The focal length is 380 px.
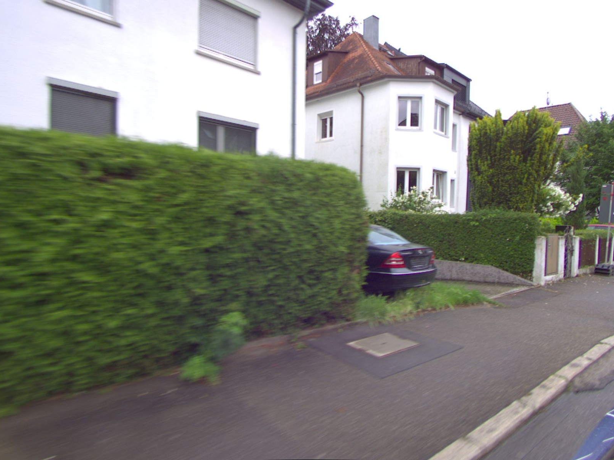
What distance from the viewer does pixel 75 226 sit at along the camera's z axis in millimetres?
2736

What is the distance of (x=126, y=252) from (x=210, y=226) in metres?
0.73

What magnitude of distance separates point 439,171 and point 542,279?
8.83 m

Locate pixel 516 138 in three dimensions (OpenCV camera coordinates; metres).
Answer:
(5.68, -2.38, 10.22)

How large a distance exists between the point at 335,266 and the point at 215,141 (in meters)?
5.89

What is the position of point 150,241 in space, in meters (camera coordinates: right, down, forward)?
(-1.26, 0.09, 3.09)

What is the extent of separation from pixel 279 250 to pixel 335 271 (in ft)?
3.51

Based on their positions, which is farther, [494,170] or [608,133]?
[608,133]

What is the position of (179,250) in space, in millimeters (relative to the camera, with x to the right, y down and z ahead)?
(-1080, 170, 3249)

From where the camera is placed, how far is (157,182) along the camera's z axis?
314cm

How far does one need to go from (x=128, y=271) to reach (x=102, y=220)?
0.42 metres

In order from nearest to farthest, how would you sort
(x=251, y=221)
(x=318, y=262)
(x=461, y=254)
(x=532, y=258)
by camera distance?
(x=251, y=221)
(x=318, y=262)
(x=532, y=258)
(x=461, y=254)

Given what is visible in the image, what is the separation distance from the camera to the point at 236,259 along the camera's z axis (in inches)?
145

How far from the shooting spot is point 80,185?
2.80m

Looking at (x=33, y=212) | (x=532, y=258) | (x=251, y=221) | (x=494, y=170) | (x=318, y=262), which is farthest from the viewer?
(x=494, y=170)

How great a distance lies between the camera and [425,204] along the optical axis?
16.2m

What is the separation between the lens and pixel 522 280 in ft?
32.5

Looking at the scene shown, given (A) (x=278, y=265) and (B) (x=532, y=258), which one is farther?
(B) (x=532, y=258)

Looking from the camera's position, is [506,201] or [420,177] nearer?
[506,201]

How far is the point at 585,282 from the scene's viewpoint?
33.9 ft

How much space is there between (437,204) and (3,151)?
1587 cm

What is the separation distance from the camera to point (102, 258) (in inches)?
113

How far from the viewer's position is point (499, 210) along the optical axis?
34.7 feet
